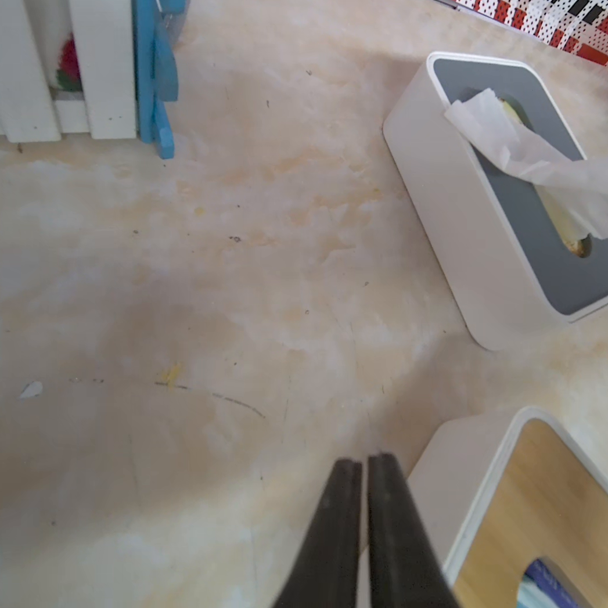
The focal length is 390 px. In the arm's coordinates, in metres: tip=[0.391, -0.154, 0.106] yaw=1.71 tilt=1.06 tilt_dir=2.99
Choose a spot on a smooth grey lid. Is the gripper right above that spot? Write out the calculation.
Smooth grey lid: pixel (578, 280)
Where the gripper would land: (263, 489)
Gap right in the picture ≈ 0.159 m
Gap up in the picture ≈ 0.100 m
Picture right, in the arm's axes = (cos(yaw), sin(yaw)) = (cos(1.71), sin(1.71)) = (-0.139, 0.990)
Picture up, in the arm's axes = (-sin(yaw), cos(yaw)) = (-0.990, -0.139)
Move = gap right * picture right + gap up * picture up = 0.159 * (-0.139, 0.990) + 0.100 * (-0.990, -0.139) = (-0.121, 0.144) m
New position = tip + move = (0.391, -0.154) + (-0.121, 0.144) = (0.270, -0.010) m
Distance to move = sqrt((-0.121)^2 + 0.144^2) = 0.188 m
Lined up (within 0.02 m)? 0.188 >= 0.02, so no
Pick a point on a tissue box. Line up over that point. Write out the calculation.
Tissue box: pixel (524, 287)
Where the gripper would land: (263, 489)
Gap right in the picture ≈ 0.120 m
Gap up in the picture ≈ 0.090 m
Picture right, in the arm's axes = (cos(yaw), sin(yaw)) = (cos(1.71), sin(1.71)) = (-0.139, 0.990)
Picture up, in the arm's axes = (-sin(yaw), cos(yaw)) = (-0.990, -0.139)
Move = gap right * picture right + gap up * picture up = 0.120 * (-0.139, 0.990) + 0.090 * (-0.990, -0.139) = (-0.106, 0.106) m
New position = tip + move = (0.391, -0.154) + (-0.106, 0.106) = (0.285, -0.048) m
Distance to move = sqrt((-0.106)^2 + 0.106^2) = 0.150 m
Lined up already (within 0.02 m)? 0.150 >= 0.02, so no
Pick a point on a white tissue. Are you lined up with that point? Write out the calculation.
White tissue: pixel (605, 191)
Where the gripper would land: (263, 489)
Gap right in the picture ≈ 0.135 m
Gap up in the picture ≈ 0.122 m
Picture right, in the arm's axes = (cos(yaw), sin(yaw)) = (cos(1.71), sin(1.71)) = (-0.139, 0.990)
Picture up, in the arm's axes = (-sin(yaw), cos(yaw)) = (-0.990, -0.139)
Move = gap right * picture right + gap up * picture up = 0.135 * (-0.139, 0.990) + 0.122 * (-0.990, -0.139) = (-0.140, 0.117) m
New position = tip + move = (0.391, -0.154) + (-0.140, 0.117) = (0.251, -0.037) m
Distance to move = sqrt((-0.140)^2 + 0.117^2) = 0.182 m
Lined up (within 0.02 m)? 0.182 >= 0.02, so no
